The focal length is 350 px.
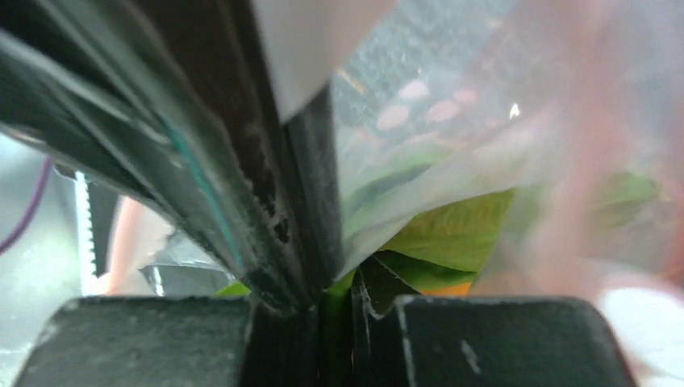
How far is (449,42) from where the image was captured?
37.2 centimetres

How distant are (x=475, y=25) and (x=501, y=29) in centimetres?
2.7

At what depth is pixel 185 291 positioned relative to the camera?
286mm

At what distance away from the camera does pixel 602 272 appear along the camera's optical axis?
0.894ft

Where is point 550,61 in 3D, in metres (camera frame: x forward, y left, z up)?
(0.351, -0.213, 0.135)

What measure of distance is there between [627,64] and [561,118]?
9.7 centimetres

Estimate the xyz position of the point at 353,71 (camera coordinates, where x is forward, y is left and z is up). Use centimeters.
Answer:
(36.7, -1.4, 13.0)

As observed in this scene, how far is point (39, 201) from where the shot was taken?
33.3cm

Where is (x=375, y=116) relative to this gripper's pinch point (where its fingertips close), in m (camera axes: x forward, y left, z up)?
(0.193, -0.036, 0.094)

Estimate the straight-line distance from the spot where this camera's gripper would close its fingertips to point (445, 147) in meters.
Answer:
0.20

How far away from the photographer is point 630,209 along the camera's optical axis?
29.0cm

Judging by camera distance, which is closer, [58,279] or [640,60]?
[58,279]

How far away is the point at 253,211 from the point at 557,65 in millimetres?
402

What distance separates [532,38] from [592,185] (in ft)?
0.56

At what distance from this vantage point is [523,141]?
321 mm

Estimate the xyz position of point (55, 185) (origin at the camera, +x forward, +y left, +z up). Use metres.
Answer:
(0.339, 0.280, 0.010)

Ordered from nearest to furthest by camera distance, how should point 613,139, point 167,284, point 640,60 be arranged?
point 167,284 → point 613,139 → point 640,60

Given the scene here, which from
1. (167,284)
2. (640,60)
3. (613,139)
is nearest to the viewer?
(167,284)

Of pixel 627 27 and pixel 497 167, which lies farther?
pixel 627 27

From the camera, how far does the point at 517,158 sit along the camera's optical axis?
313 millimetres

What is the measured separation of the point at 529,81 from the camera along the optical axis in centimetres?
34.4

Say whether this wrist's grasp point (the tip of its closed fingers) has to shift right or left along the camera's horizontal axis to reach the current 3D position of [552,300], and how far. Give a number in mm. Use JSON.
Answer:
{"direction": "right", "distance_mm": 22}

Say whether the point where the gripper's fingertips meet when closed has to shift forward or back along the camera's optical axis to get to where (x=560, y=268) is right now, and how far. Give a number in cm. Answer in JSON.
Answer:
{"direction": "forward", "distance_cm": 12.5}

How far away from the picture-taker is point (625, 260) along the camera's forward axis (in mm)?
276

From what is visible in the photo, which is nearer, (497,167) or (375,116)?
(497,167)

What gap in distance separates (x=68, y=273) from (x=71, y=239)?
0.03m

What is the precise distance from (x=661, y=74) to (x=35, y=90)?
0.47 meters
